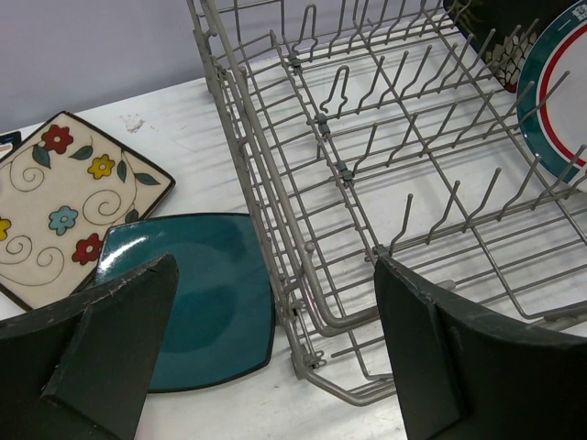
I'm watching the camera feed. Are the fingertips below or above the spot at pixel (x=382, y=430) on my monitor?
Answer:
above
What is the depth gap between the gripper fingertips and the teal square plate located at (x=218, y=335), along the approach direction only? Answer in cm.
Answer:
about 6.1 cm
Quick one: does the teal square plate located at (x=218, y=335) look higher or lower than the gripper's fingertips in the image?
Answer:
lower
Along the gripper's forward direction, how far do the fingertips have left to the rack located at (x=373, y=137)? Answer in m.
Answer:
about 0.298 m
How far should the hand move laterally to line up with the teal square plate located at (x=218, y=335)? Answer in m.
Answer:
left 0.064 m
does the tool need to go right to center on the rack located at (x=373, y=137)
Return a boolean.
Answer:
true
